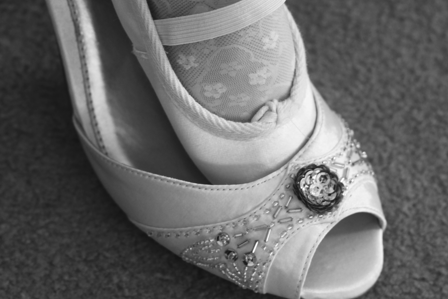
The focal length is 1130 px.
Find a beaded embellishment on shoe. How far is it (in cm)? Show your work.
Location: (273, 218)
Endpoints: (195, 265), (365, 159)
Size in pixels = √((365 - 195)² + (265 - 159)²) = 200 px
True size ≈ 6.7 cm
Distance from the camera = focal length · true size / size in pixels = 1130 · 6.7 / 200 = 37.9 cm
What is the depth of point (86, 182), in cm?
43.3
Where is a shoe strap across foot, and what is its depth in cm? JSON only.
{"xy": [226, 13], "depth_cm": 37.1}
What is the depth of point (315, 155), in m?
0.386
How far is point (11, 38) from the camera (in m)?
0.480
